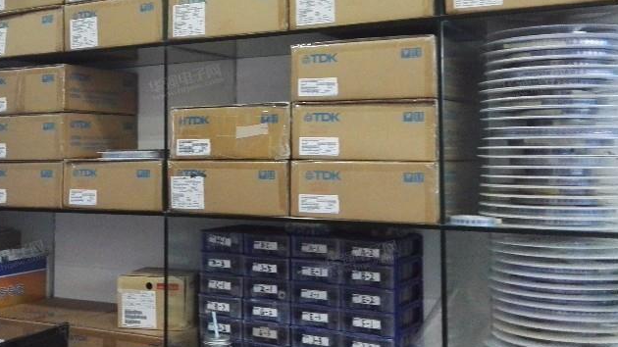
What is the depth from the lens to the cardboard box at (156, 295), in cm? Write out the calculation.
Edge pixels: (116, 299), (196, 299)
Actual size across the line of sight: about 23.1 cm
Size in the image = 196 - 116 = 80 px
Focal length: about 860 px
Distance = focal length * actual size / size in the image = 860 * 23.1 / 80 = 248.3 cm
